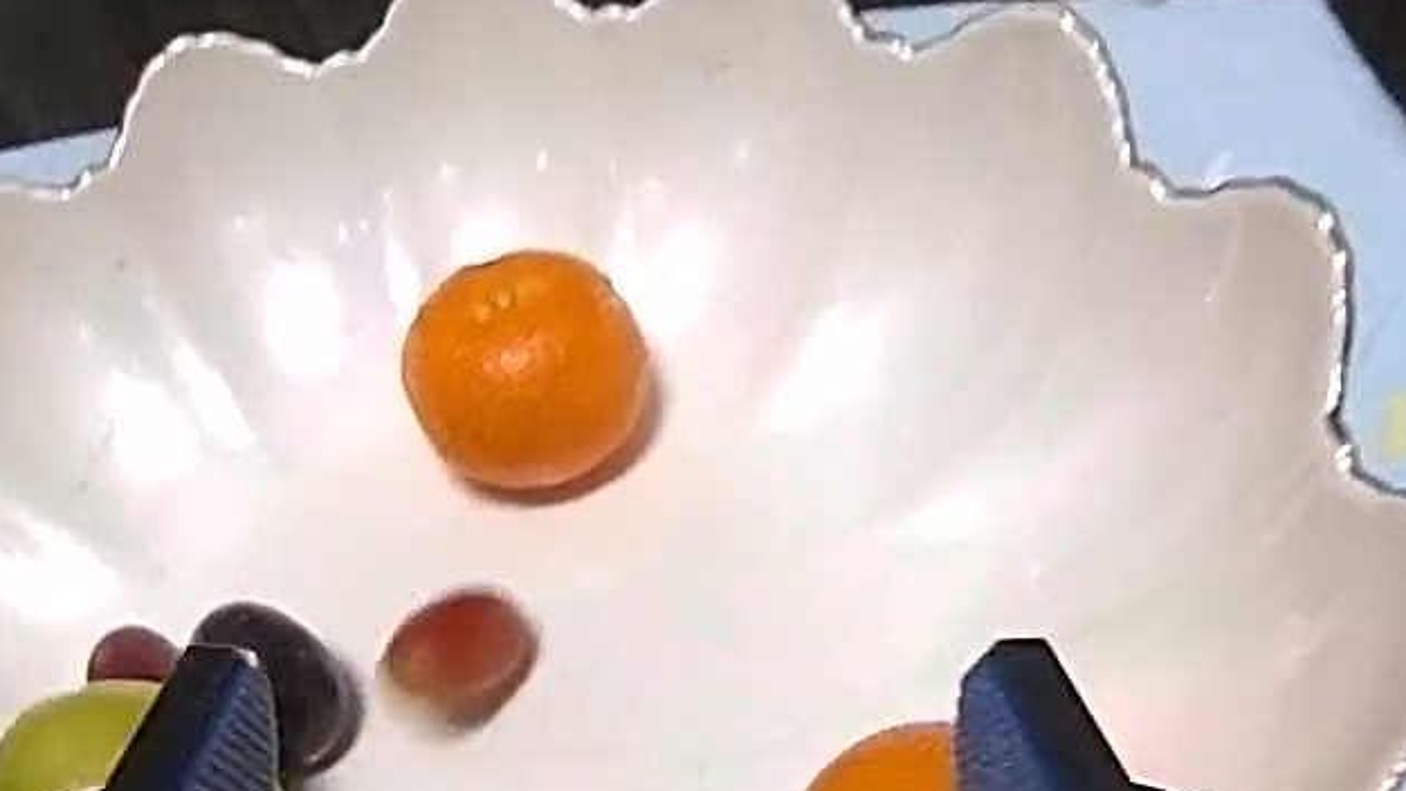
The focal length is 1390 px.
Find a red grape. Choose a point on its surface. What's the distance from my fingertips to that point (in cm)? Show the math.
Where the fingertips would meet: at (623, 682), depth ≈ 12.9 cm
Red grape: at (463, 650), depth ≈ 22.5 cm
Forward = object depth − fingertip depth = 22.5 − 12.9 = 9.6 cm
Right of the fingertips ≈ -2.6 cm
Down from the fingertips ≈ 2.2 cm
Total distance = √(forward² + right² + down²) = √(9.6² + (-2.6)² + 2.2²) = 10.2 cm
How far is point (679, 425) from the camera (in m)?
0.260
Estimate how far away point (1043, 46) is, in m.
0.223
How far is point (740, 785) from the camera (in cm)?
20.8
